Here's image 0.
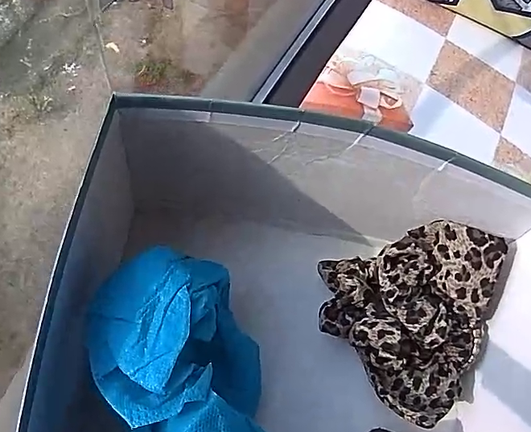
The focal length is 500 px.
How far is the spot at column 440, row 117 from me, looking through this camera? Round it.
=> 33 cm
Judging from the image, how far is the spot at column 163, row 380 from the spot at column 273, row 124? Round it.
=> 11 cm
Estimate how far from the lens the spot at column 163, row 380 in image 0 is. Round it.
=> 15 cm
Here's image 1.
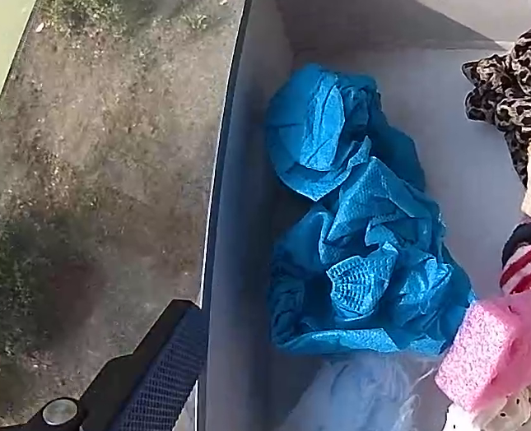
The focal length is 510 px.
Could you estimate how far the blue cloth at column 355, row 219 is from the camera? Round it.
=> 20 cm
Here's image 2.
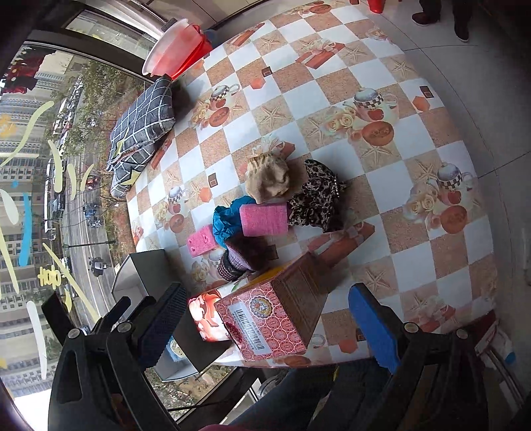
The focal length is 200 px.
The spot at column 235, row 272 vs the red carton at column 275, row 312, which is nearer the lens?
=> the red carton at column 275, row 312
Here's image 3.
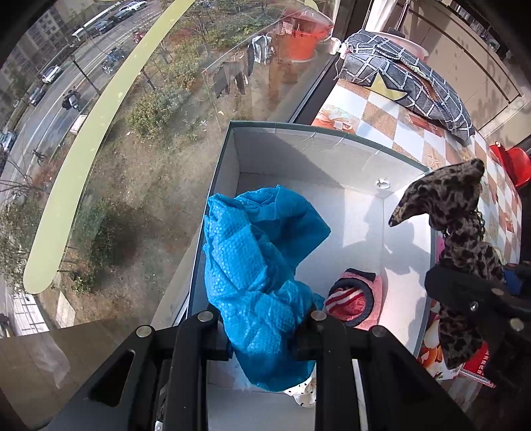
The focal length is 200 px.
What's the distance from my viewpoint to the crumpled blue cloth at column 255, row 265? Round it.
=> 7 cm
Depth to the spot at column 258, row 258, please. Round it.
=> 7 cm
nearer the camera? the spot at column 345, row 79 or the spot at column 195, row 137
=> the spot at column 345, row 79
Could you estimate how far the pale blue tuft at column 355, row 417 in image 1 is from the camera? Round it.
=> 22 cm
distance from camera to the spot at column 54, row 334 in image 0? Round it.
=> 15 cm
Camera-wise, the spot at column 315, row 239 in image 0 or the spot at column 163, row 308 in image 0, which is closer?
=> the spot at column 163, row 308 in image 0
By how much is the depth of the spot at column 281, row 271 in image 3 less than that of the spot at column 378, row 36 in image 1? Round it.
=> 21 cm
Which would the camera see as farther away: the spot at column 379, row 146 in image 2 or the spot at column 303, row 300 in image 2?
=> the spot at column 379, row 146 in image 2
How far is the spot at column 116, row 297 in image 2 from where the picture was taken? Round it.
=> 43 cm
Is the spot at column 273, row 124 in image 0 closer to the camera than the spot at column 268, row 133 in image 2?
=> yes
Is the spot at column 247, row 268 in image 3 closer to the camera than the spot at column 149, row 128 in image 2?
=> yes
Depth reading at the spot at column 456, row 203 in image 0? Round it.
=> 22 cm
